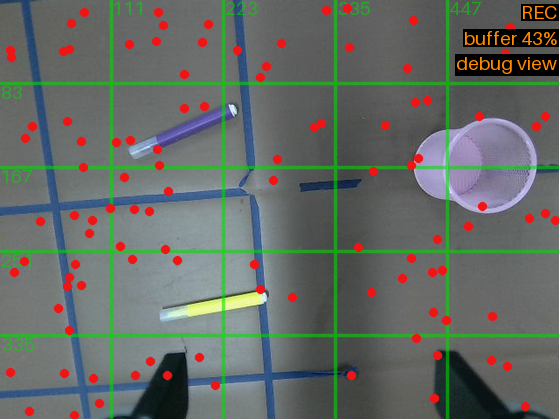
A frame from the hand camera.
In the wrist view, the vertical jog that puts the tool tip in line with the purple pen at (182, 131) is 5 inches up.
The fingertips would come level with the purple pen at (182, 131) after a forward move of 13 inches.
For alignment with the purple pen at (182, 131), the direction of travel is left.
